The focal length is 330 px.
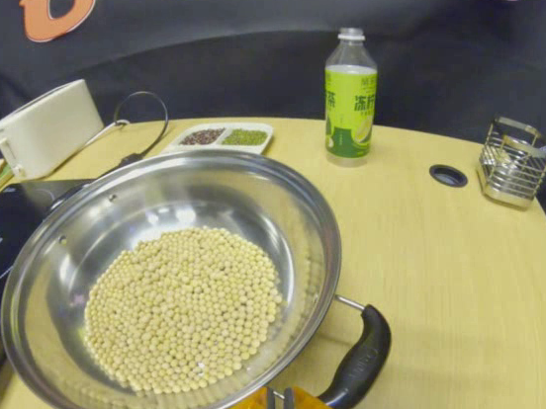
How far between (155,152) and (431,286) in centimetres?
47.5

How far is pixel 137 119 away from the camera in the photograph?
76.2 cm

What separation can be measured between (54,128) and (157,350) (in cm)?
54.0

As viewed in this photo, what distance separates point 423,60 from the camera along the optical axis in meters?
0.53

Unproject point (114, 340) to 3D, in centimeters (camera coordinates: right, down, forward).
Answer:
(-13.2, 11.8, 21.3)

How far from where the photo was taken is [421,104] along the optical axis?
592mm

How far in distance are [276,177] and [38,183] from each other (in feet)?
1.22

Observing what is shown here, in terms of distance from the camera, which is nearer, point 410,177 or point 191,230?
point 191,230

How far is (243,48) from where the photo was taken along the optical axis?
61.2cm

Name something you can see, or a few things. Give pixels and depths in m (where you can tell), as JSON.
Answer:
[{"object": "short black handle", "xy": [357, 360]}, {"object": "light wooden table", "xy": [480, 322], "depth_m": 0.211}, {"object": "shallow round stainless-steel pot", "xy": [173, 286], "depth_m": 0.256}]

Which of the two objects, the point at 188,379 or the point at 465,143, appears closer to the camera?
the point at 188,379

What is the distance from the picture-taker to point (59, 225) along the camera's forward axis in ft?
0.87

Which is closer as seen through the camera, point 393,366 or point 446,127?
point 393,366

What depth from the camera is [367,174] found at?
40.9 cm

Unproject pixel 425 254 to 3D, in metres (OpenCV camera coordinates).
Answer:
(0.150, 0.050, 0.284)

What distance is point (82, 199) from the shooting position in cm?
28.4

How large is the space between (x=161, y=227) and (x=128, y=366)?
0.16 meters

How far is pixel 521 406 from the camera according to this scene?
13.9 cm
